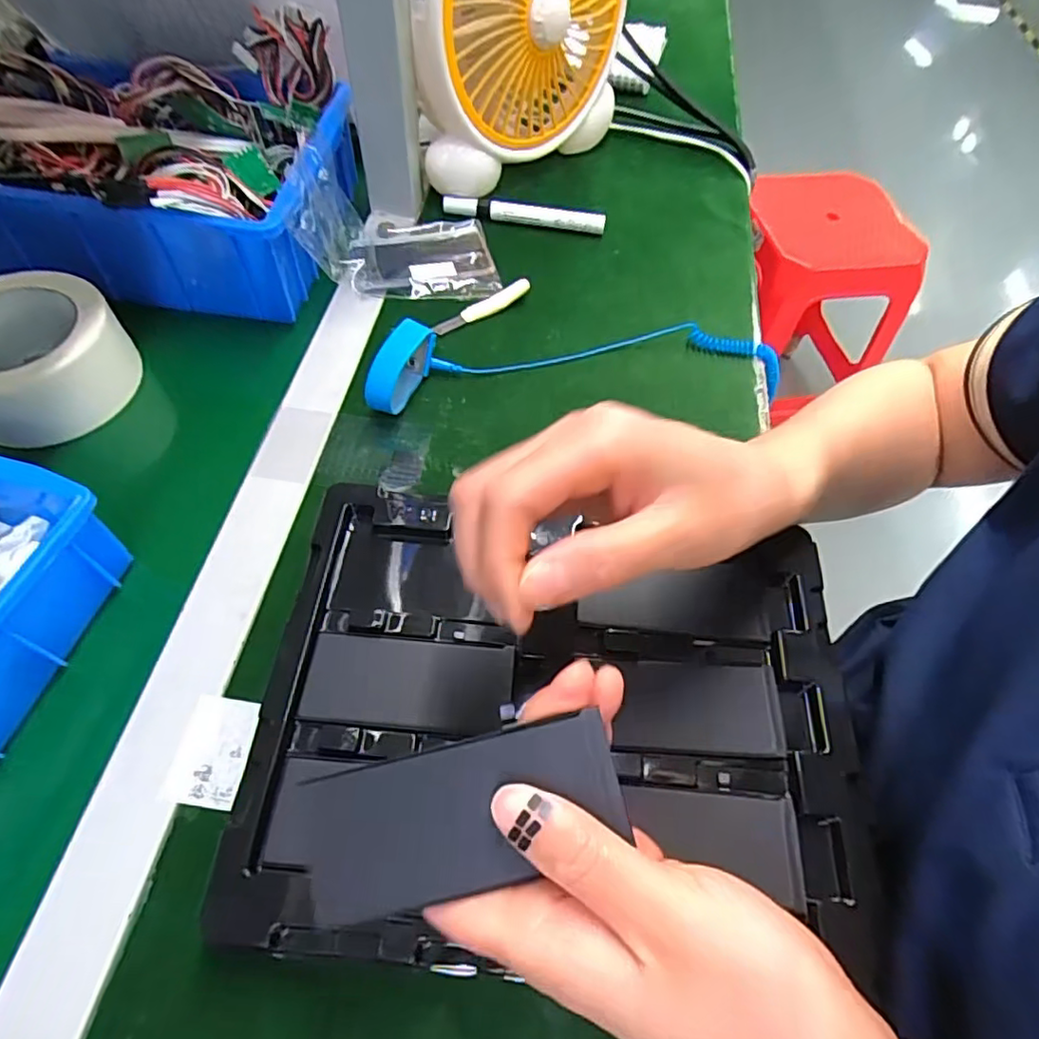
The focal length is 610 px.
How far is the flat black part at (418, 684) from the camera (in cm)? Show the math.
Edge pixels: (306, 676), (510, 695)
Real size across the view ≈ 9.9 cm
Size in the image = √((510 − 306)² + (695 − 676)²) = 205 px
Distance from the camera = focal length × real size / size in the image = 610 × 9.9 / 205 = 29.5 cm
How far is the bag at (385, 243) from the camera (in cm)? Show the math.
Edge pixels: (300, 192), (502, 286)
Real size across the view ≈ 17.1 cm
Size in the image = √((502 − 300)² + (286 − 192)²) = 223 px
Distance from the camera = focal length × real size / size in the image = 610 × 17.1 / 223 = 46.8 cm
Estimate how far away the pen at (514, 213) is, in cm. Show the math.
Edge pixels: (441, 204), (606, 226)
Real size across the view ≈ 14.6 cm
Size in the image = √((606 − 441)² + (226 − 204)²) = 166 px
Distance from the camera = focal length × real size / size in the image = 610 × 14.6 / 166 = 53.7 cm
